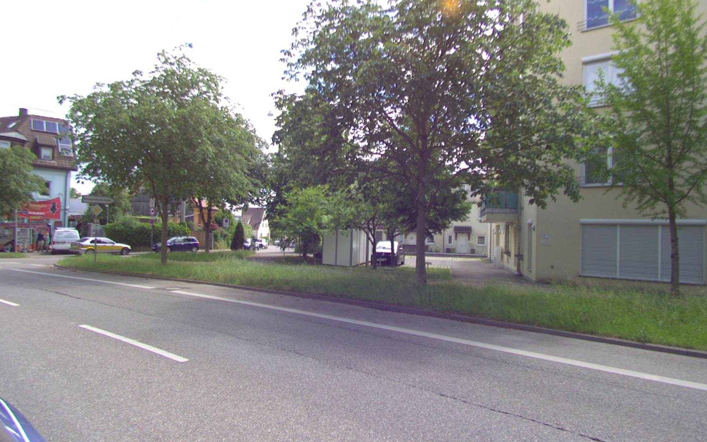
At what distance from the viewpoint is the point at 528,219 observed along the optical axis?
18.0 meters

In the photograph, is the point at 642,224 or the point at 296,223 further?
the point at 296,223

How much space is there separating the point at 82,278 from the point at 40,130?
1287 inches

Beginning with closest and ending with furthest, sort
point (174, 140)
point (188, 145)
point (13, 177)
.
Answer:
point (174, 140), point (188, 145), point (13, 177)

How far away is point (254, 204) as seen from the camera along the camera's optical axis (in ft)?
94.8

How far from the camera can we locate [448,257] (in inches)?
1483

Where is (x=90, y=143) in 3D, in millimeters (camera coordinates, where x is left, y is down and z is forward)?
(10351, -2974, 15534)

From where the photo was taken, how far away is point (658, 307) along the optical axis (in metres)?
7.49

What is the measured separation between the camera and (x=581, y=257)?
15.4 metres

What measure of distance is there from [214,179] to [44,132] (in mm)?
32932

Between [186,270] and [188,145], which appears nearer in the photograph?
[186,270]

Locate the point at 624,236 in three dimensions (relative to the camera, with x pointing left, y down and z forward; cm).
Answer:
(-959, 52, 1482)

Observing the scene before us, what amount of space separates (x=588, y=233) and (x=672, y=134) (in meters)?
4.64

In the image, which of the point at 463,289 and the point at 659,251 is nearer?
the point at 463,289

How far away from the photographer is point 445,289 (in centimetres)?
1020

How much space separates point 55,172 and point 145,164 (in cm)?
2702

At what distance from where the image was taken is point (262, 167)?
2636cm

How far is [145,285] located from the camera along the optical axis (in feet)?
40.7

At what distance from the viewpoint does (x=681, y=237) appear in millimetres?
13984

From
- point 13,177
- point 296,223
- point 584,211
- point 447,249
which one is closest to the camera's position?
point 584,211

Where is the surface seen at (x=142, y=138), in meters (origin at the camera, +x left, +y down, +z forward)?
(7.79, -2.96, 14.69)

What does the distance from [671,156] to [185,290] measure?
14.0 metres

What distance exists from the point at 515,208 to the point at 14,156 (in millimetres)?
34713
